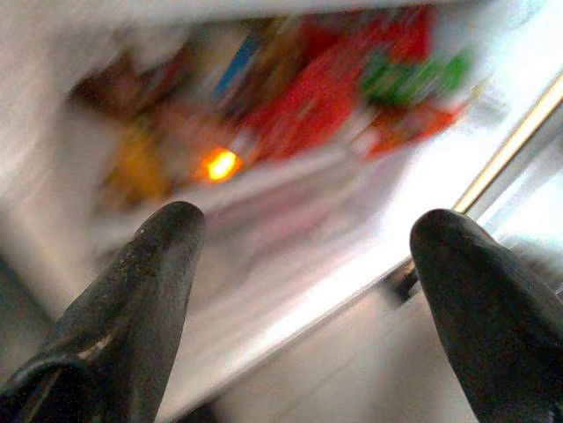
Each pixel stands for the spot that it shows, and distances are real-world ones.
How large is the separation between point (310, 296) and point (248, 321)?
128mm

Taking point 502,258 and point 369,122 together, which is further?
point 369,122

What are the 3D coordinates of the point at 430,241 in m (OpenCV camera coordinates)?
(0.038, 0.008, 0.094)

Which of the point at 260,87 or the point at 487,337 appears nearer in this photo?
the point at 487,337

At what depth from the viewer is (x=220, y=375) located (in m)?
0.541

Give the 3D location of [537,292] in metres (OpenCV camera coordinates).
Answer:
(0.047, 0.015, 0.065)

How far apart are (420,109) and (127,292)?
0.559m

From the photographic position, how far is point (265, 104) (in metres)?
0.443

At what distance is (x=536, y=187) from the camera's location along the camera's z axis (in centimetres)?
55.2

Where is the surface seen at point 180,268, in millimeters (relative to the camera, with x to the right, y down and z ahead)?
(-24, 13, 82)

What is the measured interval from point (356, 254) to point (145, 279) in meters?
0.711

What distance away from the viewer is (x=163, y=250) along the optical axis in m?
0.076

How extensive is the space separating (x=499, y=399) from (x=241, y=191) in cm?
37.6

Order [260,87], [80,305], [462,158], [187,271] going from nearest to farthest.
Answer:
[80,305]
[187,271]
[260,87]
[462,158]

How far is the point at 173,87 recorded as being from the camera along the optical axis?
1.221 feet

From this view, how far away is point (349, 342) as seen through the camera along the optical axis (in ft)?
2.304

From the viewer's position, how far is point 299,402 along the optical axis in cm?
61.8

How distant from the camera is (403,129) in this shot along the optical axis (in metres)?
0.538

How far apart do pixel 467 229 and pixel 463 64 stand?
0.510 metres

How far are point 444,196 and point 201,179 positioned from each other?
0.464 metres

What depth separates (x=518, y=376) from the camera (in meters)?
0.062

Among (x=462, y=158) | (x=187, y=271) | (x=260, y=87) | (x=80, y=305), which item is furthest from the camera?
(x=462, y=158)

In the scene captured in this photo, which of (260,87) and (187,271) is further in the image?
(260,87)
